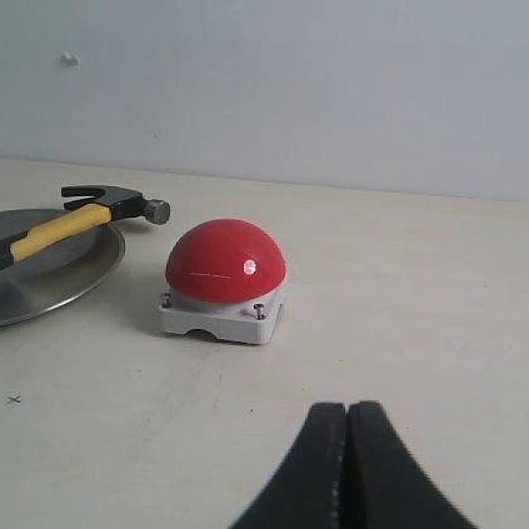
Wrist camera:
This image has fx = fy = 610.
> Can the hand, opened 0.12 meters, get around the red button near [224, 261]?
yes
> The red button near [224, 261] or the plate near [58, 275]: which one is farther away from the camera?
plate
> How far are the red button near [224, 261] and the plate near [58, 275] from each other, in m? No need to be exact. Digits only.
0.19
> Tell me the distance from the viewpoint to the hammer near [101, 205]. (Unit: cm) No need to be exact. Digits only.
57
